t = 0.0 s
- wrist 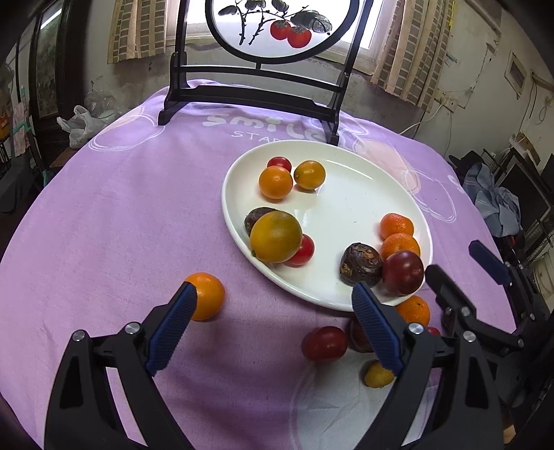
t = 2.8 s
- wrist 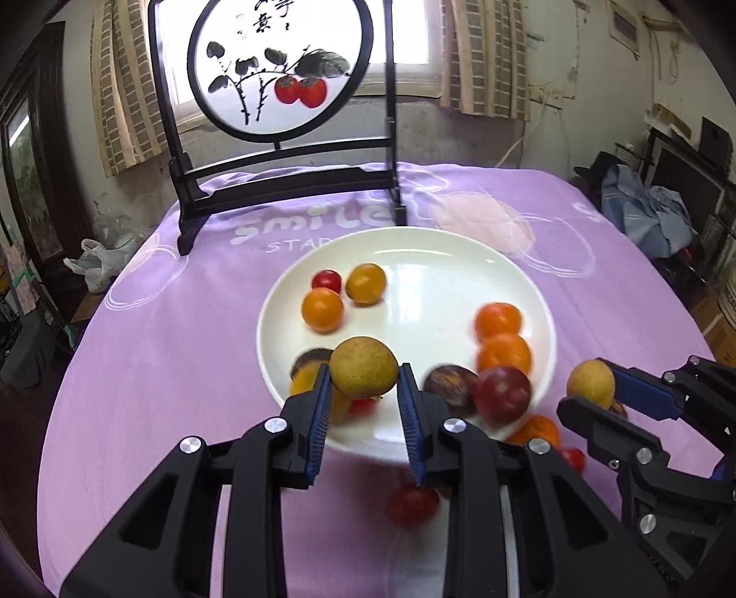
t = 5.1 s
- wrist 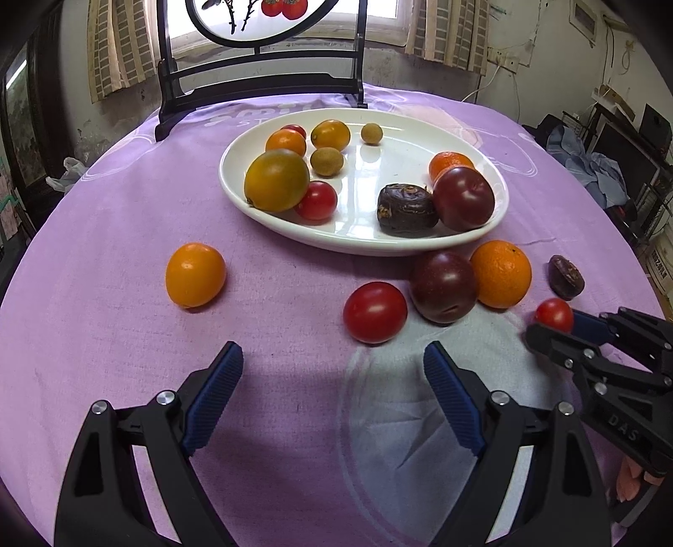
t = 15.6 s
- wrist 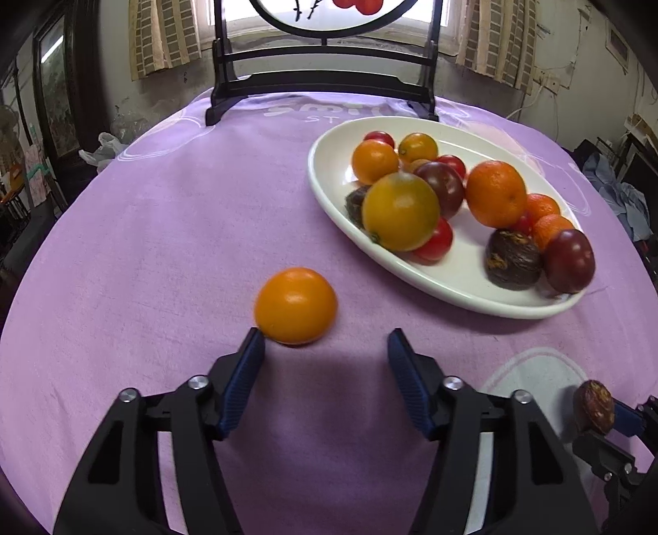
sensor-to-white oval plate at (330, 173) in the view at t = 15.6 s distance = 18 centimeters
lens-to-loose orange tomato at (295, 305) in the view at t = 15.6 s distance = 10 centimeters
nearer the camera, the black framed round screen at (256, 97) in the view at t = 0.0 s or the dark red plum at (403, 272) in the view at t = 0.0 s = the dark red plum
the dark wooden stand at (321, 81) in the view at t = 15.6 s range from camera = 33 centimeters
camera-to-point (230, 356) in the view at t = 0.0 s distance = 14 centimeters
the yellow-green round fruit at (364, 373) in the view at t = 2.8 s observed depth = 11 centimeters
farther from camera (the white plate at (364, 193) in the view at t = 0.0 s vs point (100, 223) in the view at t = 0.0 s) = the white plate at (364, 193) in the view at t = 0.0 s
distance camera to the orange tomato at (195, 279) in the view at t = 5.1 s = 13 centimeters
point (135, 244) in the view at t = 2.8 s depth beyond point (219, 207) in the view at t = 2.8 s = 48 centimeters
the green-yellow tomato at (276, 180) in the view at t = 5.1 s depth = 13 centimeters
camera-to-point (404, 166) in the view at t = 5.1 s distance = 24 centimeters
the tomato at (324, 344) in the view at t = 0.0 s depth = 13 centimeters
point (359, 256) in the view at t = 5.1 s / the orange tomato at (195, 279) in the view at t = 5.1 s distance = 10 centimeters
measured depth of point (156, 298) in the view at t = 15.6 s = 13 centimeters
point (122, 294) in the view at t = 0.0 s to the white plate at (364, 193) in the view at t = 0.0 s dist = 32 centimeters
